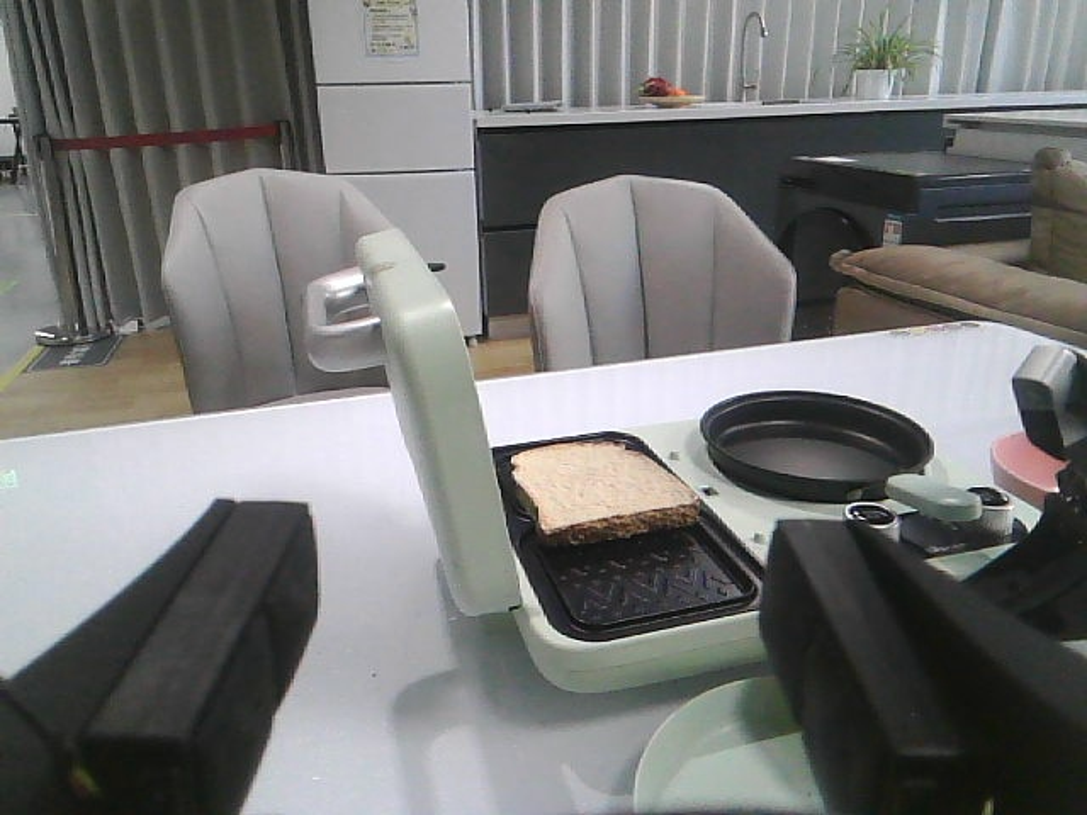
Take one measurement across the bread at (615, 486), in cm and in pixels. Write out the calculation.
Real size ≈ 10.6 cm
Endpoints: (522, 500), (676, 478)
Size in pixels = sqrt((676 - 522)^2 + (500 - 478)^2) = 156 px
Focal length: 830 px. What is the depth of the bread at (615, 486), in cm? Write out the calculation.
Depth = focal length * real size / size in pixels = 830 * 10.6 / 156 = 56.4 cm
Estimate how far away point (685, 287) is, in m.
1.506
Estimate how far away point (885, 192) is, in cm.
214.3
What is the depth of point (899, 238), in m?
2.079
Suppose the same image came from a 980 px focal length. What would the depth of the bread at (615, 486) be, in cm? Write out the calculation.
Depth = focal length * real size / size in pixels = 980 * 10.6 / 156 = 66.6 cm
